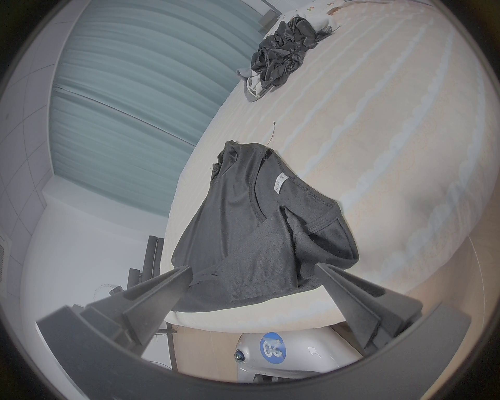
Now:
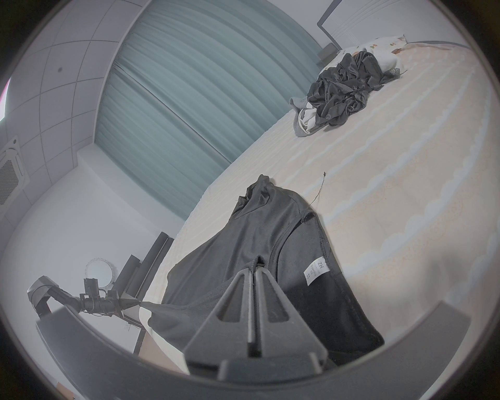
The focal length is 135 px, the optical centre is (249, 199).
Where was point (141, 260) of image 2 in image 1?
[141, 269]
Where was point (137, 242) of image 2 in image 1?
[131, 254]
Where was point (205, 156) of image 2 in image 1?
[169, 146]
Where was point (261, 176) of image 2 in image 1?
[226, 142]
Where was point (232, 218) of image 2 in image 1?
[212, 183]
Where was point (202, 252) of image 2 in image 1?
[195, 222]
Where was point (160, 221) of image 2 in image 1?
[145, 226]
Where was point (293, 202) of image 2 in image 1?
[255, 150]
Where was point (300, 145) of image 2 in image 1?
[254, 108]
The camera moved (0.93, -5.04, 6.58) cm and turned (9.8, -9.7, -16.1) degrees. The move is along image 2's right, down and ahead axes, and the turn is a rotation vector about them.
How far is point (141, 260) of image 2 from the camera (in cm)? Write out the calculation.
Match in image 1: (141, 269)
Lens distortion: too large to triangulate
Depth ~ 171.0 cm
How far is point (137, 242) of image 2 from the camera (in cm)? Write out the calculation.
Match in image 1: (131, 254)
Lens distortion: too large to triangulate
Depth ~ 177.5 cm
